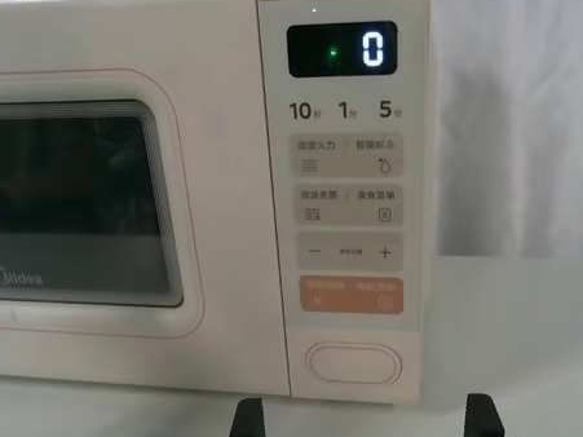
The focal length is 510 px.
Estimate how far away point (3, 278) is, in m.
0.331
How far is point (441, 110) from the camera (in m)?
0.608
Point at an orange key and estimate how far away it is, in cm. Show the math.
Pixel: (352, 295)
Endpoints: (300, 294), (402, 294)
Apparent span = 402 − 300 = 102 px
True span ≈ 5.8 cm
Distance = focal length × true span ÷ apparent span = 510 × 5.8 ÷ 102 = 29.0 cm
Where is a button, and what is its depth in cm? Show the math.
Pixel: (354, 360)
Endpoints: (306, 361), (401, 365)
Apparent span = √((401 − 306)² + (365 − 361)²) = 95 px
True span ≈ 5.7 cm
Distance = focal length × true span ÷ apparent span = 510 × 5.7 ÷ 95 = 30.6 cm
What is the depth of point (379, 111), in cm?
25.1
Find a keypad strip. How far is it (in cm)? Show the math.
Pixel: (344, 188)
Endpoints: (295, 205), (402, 205)
Apparent span = 402 − 295 = 107 px
True span ≈ 5.7 cm
Distance = focal length × true span ÷ apparent span = 510 × 5.7 ÷ 107 = 27.2 cm
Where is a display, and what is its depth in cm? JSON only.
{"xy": [341, 49], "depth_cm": 24.2}
